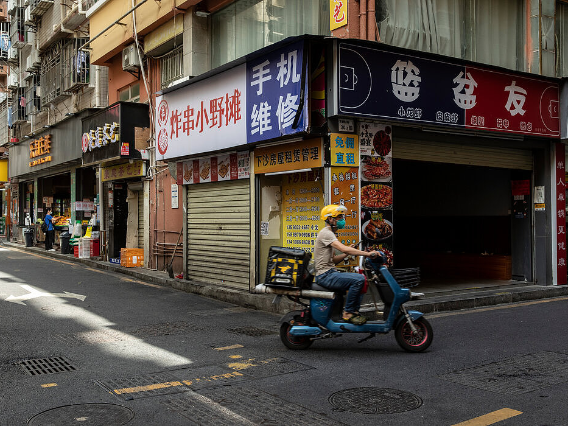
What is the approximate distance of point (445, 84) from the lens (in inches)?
414

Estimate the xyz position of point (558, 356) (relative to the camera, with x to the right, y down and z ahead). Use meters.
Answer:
(3.28, 1.71, 6.65)

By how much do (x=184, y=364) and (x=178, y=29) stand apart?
10.3 m

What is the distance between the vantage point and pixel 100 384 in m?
5.76

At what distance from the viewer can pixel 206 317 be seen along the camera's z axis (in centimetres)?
983

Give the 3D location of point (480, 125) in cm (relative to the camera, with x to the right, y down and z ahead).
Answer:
(387, -174, 1100)

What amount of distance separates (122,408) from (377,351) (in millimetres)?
3403

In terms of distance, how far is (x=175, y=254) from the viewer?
15265mm

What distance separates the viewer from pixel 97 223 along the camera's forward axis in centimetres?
2068

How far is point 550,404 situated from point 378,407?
1518mm

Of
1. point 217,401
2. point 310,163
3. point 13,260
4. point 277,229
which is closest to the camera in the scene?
point 217,401

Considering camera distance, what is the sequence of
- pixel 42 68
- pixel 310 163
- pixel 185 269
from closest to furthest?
pixel 310 163 < pixel 185 269 < pixel 42 68

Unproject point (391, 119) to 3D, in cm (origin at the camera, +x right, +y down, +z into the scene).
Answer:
(190, -164, 980)

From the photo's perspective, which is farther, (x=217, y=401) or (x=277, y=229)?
(x=277, y=229)

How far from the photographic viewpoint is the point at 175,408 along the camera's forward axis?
502cm

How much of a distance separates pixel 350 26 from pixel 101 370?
691 cm

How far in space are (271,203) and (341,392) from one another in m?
6.67

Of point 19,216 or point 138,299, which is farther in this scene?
point 19,216

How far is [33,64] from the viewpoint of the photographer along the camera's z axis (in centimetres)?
2684

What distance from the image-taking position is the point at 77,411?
16.2ft

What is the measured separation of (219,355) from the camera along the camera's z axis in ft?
23.2

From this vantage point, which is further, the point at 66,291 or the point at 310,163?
the point at 66,291

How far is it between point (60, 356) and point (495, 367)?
521 cm
